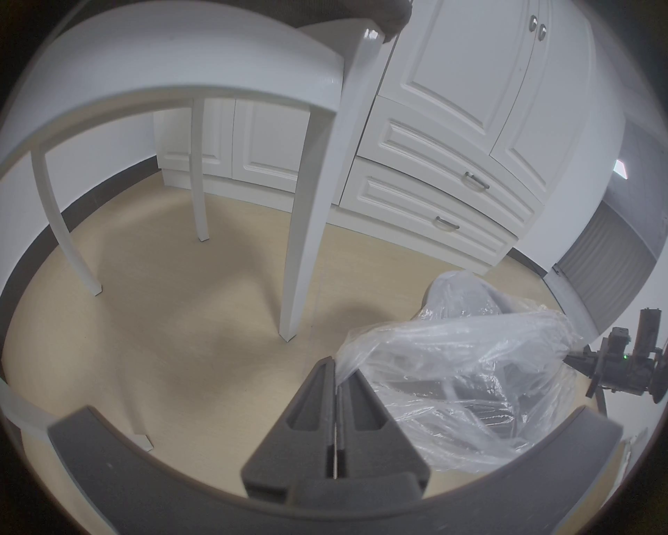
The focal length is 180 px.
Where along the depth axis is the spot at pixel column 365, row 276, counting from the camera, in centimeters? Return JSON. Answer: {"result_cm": 52.1}
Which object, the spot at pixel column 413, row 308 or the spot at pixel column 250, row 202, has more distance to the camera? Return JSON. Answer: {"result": "spot at pixel column 250, row 202"}
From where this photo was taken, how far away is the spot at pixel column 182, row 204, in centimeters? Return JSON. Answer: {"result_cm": 52.4}
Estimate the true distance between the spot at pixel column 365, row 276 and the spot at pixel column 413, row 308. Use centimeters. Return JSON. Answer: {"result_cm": 16.7}
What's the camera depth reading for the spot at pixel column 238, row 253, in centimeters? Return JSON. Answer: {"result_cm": 44.8}
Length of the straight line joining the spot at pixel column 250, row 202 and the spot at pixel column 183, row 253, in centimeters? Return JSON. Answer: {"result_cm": 33.2}
